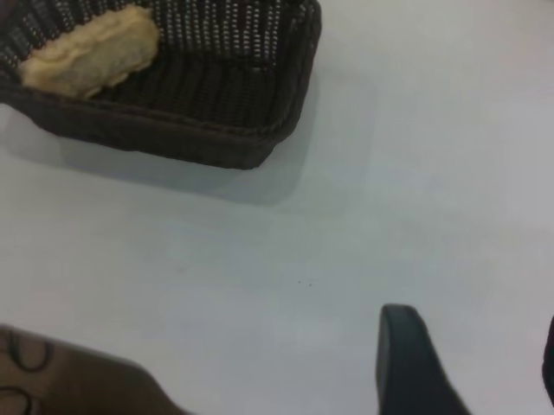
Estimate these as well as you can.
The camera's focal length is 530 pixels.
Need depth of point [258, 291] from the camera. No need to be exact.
46 centimeters
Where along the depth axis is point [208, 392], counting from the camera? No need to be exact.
41 centimeters
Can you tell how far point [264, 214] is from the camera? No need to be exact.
50 centimeters
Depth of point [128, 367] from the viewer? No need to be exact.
42 centimeters
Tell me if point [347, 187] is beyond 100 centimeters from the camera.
no
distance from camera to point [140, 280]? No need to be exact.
46 centimeters
